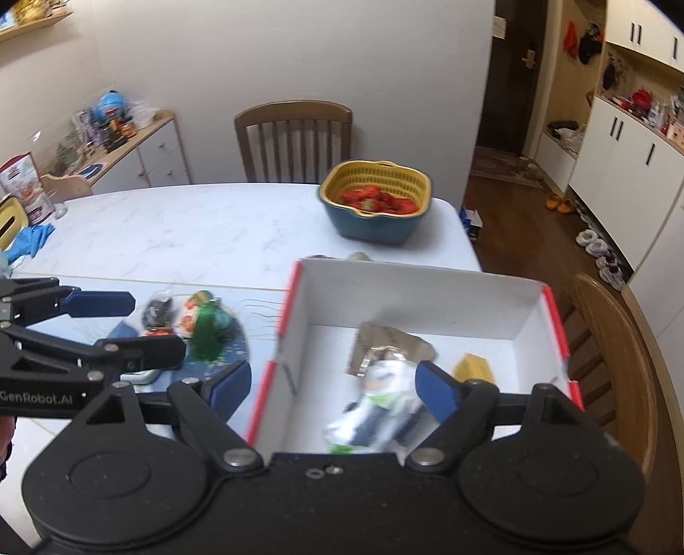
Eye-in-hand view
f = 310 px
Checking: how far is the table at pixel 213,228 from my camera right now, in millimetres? approximately 558 mm
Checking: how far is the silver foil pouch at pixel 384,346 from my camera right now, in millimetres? approximately 324 mm
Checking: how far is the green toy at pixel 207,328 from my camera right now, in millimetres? approximately 364 mm
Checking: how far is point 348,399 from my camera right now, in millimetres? approximately 337 mm
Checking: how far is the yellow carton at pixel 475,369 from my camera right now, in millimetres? approximately 309 mm
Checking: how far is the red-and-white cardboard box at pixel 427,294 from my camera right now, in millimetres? approximately 346 mm
